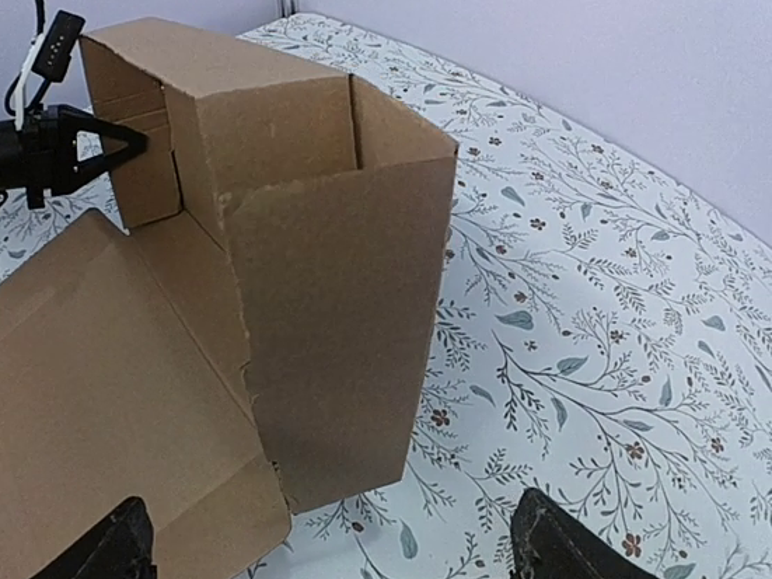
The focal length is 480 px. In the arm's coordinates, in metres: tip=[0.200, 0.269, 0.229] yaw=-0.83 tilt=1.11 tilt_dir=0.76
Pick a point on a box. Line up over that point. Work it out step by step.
Box: pixel (216, 363)
Where the gripper would land: (345, 577)
Offset right in the picture ≈ -0.080 m
Offset up in the picture ≈ 0.134 m
Picture right, in the arm's axes = (cos(yaw), sin(yaw)) = (cos(-0.83), sin(-0.83)) = (0.675, -0.738)
Picture up, in the arm's axes = (-sin(yaw), cos(yaw)) = (0.738, 0.675)
Move = offset right × picture right + offset up × picture up = -0.080 × (0.675, -0.738) + 0.134 × (0.738, 0.675) = (0.045, 0.149) m
New position = tip + move = (0.200, 0.269) + (0.045, 0.149) = (0.245, 0.418) m
Length of the move = √(0.045² + 0.149²) = 0.156 m
Lined up before the move (within 0.02 m)? 0.156 ≥ 0.02, so no
